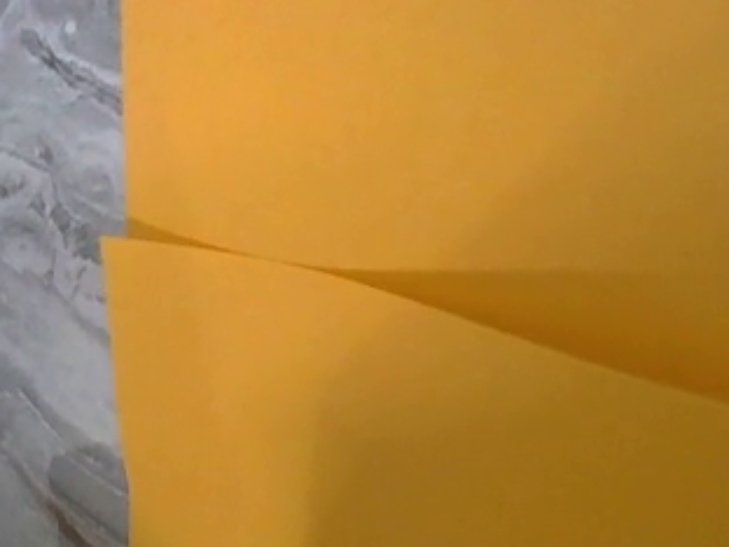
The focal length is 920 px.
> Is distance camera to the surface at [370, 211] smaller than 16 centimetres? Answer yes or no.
Yes.
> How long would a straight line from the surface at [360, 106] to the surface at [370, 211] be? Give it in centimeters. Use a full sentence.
The surface at [370, 211] lies at a distance from the surface at [360, 106] of about 0.9 centimetres.
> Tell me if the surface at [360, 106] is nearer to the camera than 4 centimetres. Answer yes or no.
No.
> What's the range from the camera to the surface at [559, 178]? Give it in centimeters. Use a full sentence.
From the lens, the surface at [559, 178] is about 6.9 centimetres away.
